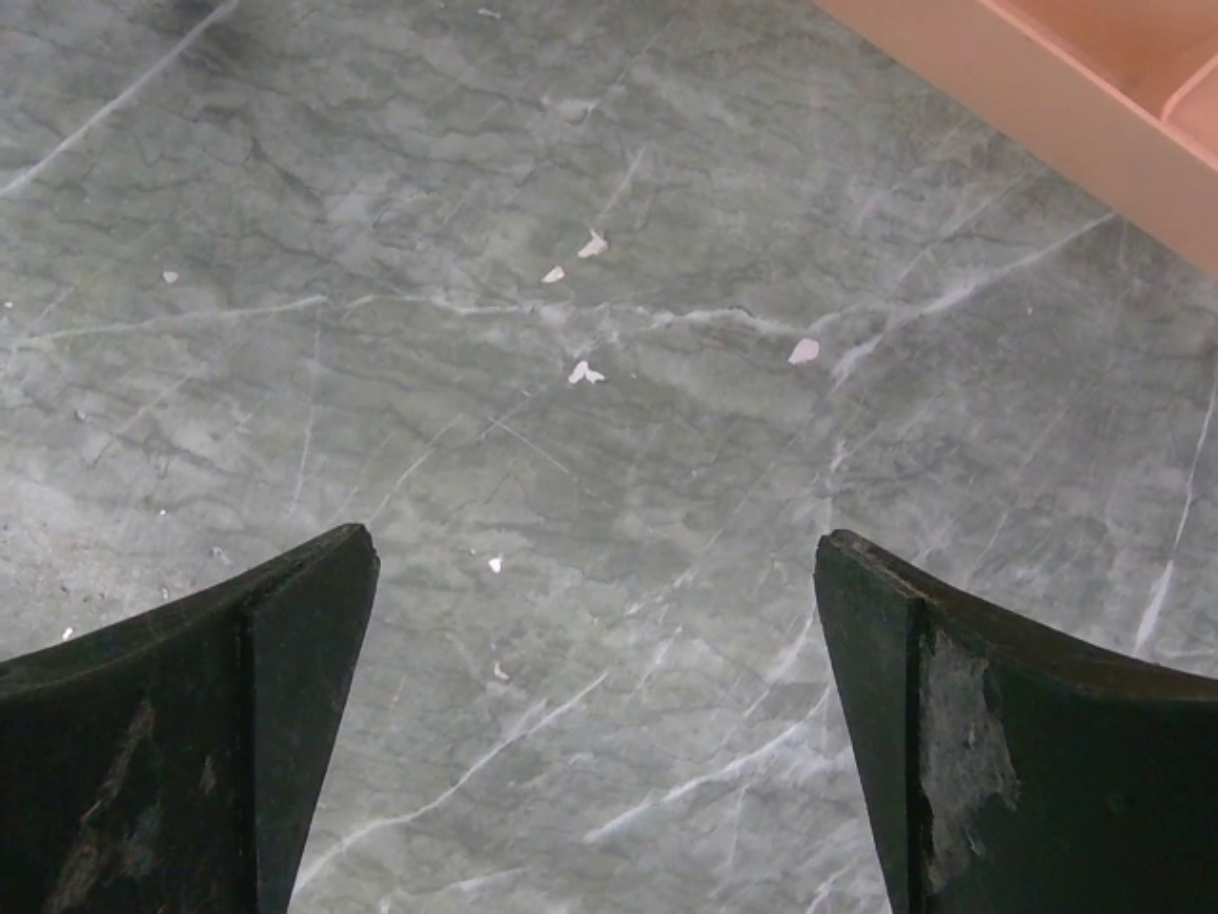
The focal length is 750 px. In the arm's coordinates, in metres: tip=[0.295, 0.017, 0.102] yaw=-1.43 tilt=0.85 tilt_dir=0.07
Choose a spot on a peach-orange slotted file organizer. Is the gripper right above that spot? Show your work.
Peach-orange slotted file organizer: at (1066, 96)
Going straight down, the gripper lands at: (590, 491)
Error right in the image ~ 0.140 m
Error up in the image ~ 0.121 m
Image right, in the arm's axes = (cos(yaw), sin(yaw)) = (cos(-1.43), sin(-1.43)) = (0.140, -0.990)
Image up, in the arm's axes = (-sin(yaw), cos(yaw)) = (0.990, 0.140)
Move = error right * image right + error up * image up = 0.140 * (0.140, -0.990) + 0.121 * (0.990, 0.140) = (0.139, -0.122) m
Goal = tip + move = (0.295, 0.017) + (0.139, -0.122) = (0.434, -0.105) m
Distance to move = sqrt(0.139**2 + (-0.122)**2) = 0.185 m
Lined up (within 0.02 m)? 0.185 >= 0.02, so no
